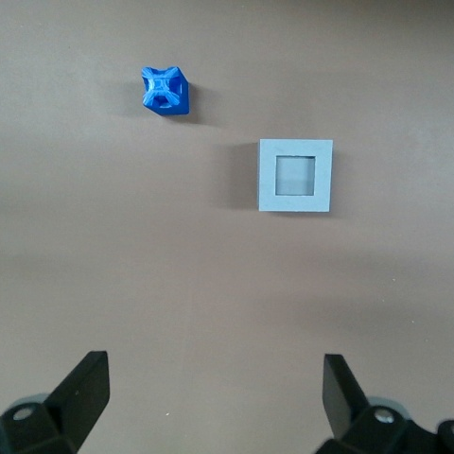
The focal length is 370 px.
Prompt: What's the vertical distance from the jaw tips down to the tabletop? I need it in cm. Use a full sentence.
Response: The fingertips are 39.1 cm off the tabletop.

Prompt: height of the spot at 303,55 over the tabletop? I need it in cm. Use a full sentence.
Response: Relative to the tabletop, the height of the spot at 303,55 is 0.0 cm.

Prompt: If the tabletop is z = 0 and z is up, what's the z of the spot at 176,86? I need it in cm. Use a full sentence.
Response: Measured up from the tabletop, the spot at 176,86 is at 6.6 cm.

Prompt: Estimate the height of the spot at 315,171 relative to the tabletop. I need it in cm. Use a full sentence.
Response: Measured up from the tabletop, the spot at 315,171 is at 7.9 cm.

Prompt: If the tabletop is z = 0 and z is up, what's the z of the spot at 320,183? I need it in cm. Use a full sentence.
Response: Measured up from the tabletop, the spot at 320,183 is at 7.8 cm.

